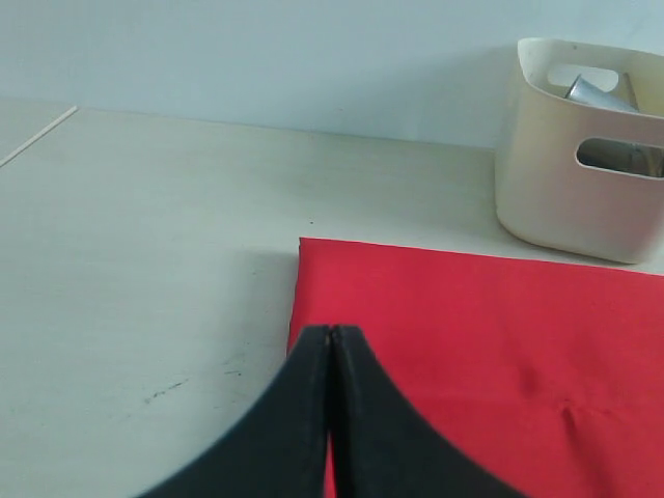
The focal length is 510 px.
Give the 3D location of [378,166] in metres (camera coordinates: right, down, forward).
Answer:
(0.058, -0.071, 0.612)

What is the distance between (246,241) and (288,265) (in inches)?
2.05

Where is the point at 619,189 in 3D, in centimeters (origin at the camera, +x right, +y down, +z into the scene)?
(24.3, -3.1, 43.3)

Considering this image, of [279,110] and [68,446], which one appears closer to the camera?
[68,446]

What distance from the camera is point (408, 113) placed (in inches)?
25.90

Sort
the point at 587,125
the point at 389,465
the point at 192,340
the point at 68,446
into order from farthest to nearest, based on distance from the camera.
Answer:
1. the point at 587,125
2. the point at 192,340
3. the point at 68,446
4. the point at 389,465

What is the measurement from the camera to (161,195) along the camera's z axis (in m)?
0.52

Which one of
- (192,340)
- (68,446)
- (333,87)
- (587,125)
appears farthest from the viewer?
(333,87)

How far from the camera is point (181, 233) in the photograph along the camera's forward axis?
46.8 cm

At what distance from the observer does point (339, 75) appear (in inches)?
25.06

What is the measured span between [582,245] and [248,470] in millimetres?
479

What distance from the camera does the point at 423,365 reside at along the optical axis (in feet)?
1.13

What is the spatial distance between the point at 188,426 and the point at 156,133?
1.418ft

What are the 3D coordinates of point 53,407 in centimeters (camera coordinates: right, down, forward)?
(-16.7, 10.9, 31.1)

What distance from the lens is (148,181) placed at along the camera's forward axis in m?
0.54

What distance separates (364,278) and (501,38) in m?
0.36

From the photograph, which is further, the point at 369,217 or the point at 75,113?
the point at 75,113

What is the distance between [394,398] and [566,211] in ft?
1.41

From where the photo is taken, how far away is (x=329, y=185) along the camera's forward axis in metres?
0.56

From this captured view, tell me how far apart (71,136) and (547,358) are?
0.56 m

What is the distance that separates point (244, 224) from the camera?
1.603 ft

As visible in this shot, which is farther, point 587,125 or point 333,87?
point 333,87

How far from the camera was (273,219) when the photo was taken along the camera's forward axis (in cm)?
49.9
